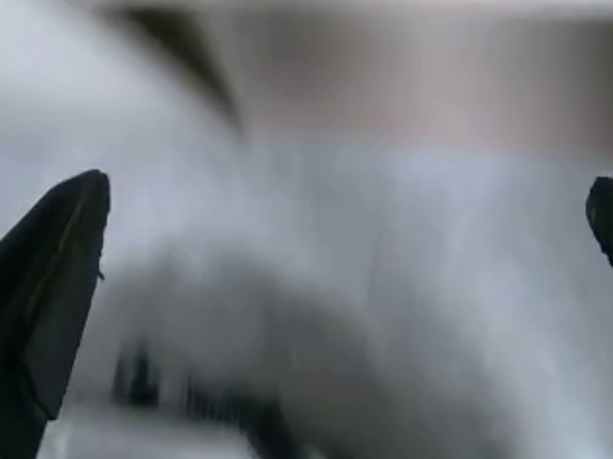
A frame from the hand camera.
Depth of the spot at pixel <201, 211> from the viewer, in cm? 79
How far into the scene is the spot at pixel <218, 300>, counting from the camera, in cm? 78
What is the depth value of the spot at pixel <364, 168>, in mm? 763
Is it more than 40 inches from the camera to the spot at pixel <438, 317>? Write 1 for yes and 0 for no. 0
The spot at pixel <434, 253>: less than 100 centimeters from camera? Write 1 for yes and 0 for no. 1
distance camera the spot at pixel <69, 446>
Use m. 0.54
